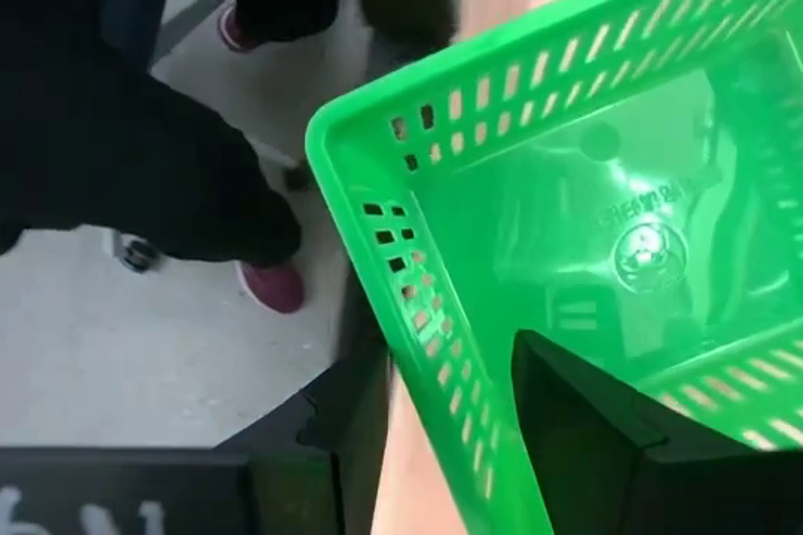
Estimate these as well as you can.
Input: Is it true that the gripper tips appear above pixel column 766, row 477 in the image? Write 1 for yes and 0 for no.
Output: 1.
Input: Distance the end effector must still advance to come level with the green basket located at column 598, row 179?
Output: Around 2.6 inches forward.
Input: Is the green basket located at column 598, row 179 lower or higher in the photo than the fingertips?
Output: In the photo, the green basket located at column 598, row 179 appears higher than the fingertips.
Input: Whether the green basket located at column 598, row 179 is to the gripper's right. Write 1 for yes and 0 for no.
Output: 1
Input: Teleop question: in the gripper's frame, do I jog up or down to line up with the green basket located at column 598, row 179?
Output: It's up in the gripper's frame.
